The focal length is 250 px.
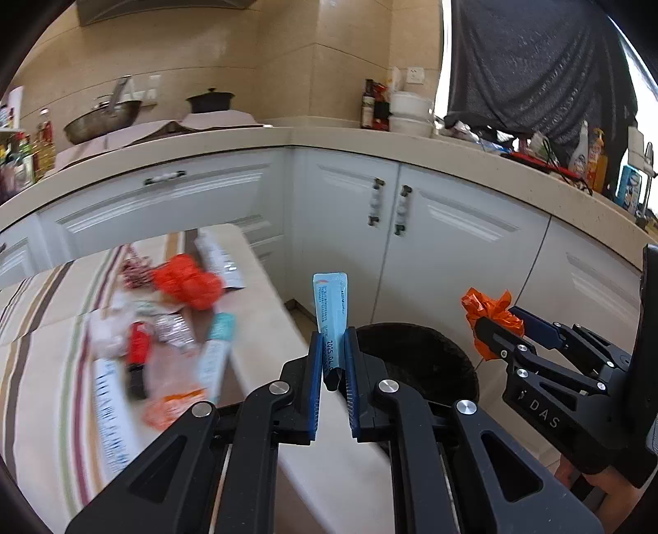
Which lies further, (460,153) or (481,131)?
(481,131)

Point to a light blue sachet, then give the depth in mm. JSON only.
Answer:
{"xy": [331, 304], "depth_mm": 120}

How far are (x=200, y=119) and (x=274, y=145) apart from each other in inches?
10.83

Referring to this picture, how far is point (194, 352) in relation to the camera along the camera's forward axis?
184 mm

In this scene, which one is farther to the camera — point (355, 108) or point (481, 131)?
point (355, 108)

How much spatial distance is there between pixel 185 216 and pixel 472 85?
120.7 centimetres

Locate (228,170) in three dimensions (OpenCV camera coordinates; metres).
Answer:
(-0.297, -0.301, 0.632)

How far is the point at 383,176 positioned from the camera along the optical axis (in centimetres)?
54.9

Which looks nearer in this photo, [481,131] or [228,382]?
[228,382]

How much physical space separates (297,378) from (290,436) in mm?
25

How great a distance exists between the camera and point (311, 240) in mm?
843

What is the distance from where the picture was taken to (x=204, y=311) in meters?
0.230

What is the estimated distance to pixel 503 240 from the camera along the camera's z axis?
0.400 metres

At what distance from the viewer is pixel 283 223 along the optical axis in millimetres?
866

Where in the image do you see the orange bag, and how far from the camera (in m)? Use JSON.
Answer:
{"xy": [487, 312], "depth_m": 0.160}

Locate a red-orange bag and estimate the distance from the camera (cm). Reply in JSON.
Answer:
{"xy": [187, 286], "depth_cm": 20.4}

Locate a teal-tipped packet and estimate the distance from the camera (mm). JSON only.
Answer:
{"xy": [214, 353], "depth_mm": 180}

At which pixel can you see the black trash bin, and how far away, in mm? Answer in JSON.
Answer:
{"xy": [415, 357], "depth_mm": 487}

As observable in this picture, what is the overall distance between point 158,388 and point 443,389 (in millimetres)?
481

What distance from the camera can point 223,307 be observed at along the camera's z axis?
0.784 feet

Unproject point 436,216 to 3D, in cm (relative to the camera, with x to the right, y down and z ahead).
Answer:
(22.1, -12.7, 49.5)

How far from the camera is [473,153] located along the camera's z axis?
1.172 ft

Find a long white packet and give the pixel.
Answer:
[108, 415]
